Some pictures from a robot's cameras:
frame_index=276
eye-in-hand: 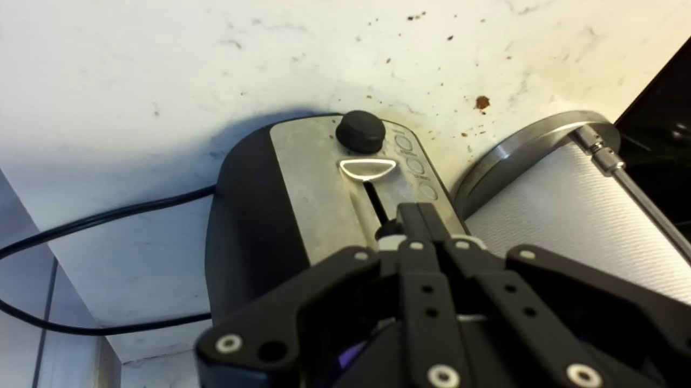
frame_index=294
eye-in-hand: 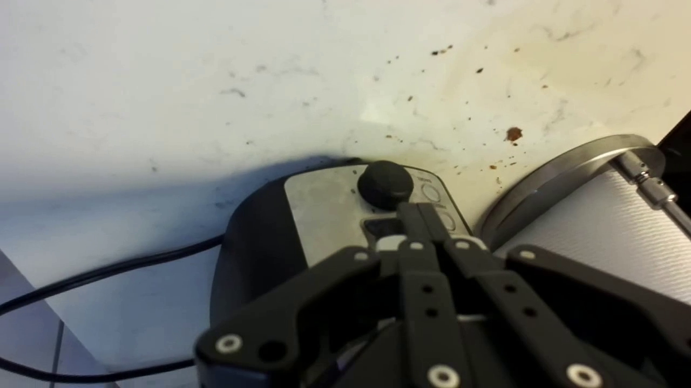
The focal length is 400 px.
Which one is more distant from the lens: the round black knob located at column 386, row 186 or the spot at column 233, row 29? round black knob located at column 386, row 186
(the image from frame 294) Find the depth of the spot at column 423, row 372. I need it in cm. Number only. 7.0
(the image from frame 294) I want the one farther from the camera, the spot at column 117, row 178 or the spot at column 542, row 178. spot at column 542, row 178
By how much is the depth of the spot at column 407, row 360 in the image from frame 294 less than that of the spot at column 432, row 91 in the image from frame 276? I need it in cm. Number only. 20.4
